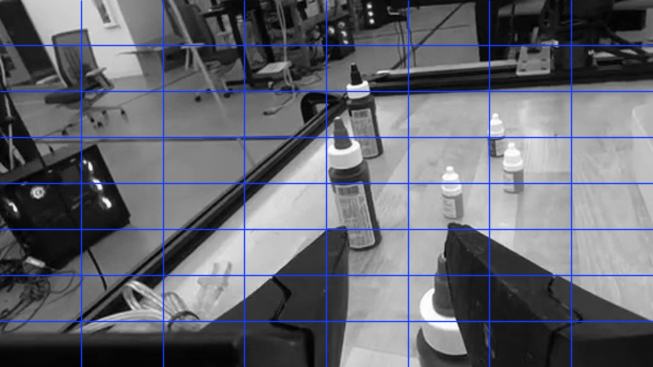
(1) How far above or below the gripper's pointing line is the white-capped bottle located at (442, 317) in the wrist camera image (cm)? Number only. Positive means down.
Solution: 9.1
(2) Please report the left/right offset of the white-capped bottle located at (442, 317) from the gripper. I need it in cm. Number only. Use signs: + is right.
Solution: 3.4
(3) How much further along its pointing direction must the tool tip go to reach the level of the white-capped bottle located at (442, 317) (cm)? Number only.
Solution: 7.7
